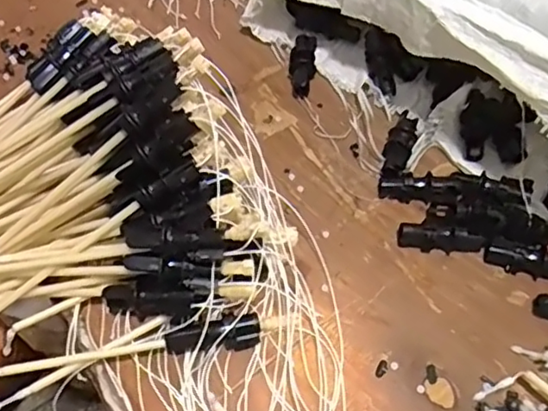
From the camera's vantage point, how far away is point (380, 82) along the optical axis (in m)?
0.549

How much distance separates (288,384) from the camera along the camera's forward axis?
1.330ft

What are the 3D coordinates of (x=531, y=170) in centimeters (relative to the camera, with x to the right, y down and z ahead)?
(22.2, -3.0, 50.3)

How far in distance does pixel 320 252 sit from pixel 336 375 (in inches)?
3.84

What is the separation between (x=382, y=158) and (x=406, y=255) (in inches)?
3.57

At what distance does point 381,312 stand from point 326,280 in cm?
4.8

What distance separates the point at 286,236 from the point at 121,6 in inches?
13.64

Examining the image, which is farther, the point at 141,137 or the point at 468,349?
the point at 468,349

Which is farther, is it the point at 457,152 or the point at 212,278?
the point at 457,152

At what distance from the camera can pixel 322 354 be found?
1.362ft

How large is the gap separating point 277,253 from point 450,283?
0.145 m

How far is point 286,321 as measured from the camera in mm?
417

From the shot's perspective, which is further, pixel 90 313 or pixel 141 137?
pixel 90 313

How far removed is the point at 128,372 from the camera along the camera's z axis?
1.344 ft

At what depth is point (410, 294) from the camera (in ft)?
1.472

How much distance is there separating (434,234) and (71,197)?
27.4cm

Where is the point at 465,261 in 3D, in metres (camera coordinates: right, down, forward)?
(0.153, 0.044, 0.465)

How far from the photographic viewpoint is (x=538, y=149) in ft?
1.665

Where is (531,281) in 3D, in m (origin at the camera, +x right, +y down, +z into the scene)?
(0.201, 0.059, 0.455)

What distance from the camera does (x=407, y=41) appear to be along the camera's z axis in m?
0.462

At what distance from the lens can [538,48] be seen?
0.386 m

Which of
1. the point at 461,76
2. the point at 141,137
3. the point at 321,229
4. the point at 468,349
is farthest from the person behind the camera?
the point at 461,76

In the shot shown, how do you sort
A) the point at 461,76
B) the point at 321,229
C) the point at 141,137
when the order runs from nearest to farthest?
the point at 141,137, the point at 321,229, the point at 461,76
